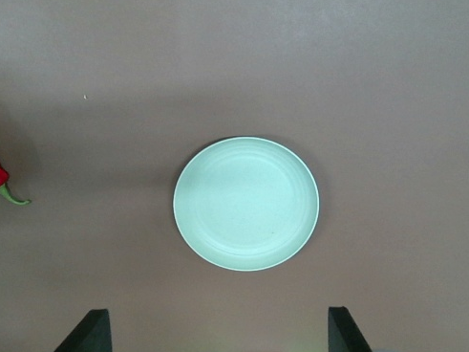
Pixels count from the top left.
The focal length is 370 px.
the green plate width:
0.23 metres
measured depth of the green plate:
0.59 metres
